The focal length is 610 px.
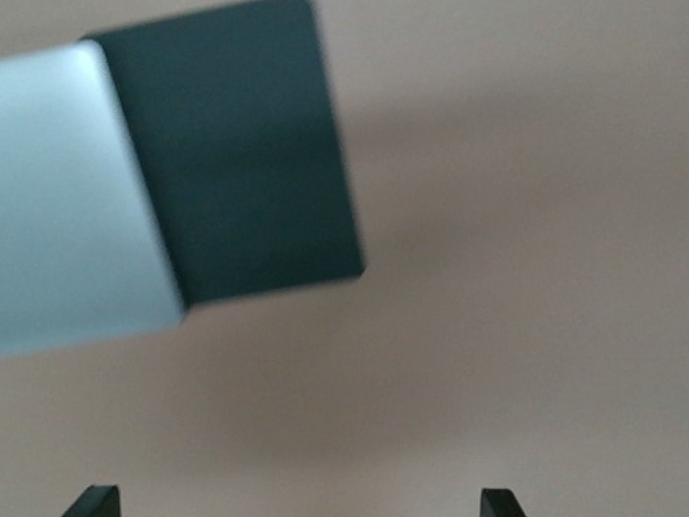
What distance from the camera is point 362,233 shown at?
45.6 centimetres

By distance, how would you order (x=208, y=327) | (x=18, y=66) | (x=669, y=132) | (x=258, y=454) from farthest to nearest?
(x=258, y=454) > (x=208, y=327) > (x=669, y=132) > (x=18, y=66)

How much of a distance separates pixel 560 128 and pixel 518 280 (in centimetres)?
11.8

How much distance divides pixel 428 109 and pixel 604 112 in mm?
123

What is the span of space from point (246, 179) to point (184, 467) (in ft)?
0.892

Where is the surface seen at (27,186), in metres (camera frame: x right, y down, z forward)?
(-0.224, -0.051, 0.427)

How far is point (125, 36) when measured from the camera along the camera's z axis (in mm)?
402

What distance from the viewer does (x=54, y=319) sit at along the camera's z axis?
1.531 ft

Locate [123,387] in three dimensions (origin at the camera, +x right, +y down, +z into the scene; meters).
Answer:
(-0.185, 0.108, 0.505)

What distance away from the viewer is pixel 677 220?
45.5 centimetres

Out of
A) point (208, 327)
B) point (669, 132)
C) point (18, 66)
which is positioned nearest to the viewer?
point (18, 66)

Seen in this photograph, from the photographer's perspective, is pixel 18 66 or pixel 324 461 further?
pixel 324 461

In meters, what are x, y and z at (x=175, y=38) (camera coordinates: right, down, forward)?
(-0.112, -0.145, 0.403)

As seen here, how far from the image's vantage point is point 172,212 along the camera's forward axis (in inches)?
17.60

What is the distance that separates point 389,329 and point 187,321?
0.160 metres

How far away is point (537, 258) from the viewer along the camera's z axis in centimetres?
46.5

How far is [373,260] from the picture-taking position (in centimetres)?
46.4

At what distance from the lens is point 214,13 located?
39.7cm

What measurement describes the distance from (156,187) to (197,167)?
34 millimetres

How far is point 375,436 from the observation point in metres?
0.525

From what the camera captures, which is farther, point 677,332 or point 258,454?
point 258,454

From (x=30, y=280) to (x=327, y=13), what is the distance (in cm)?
29.1

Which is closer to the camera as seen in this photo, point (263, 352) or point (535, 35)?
point (535, 35)
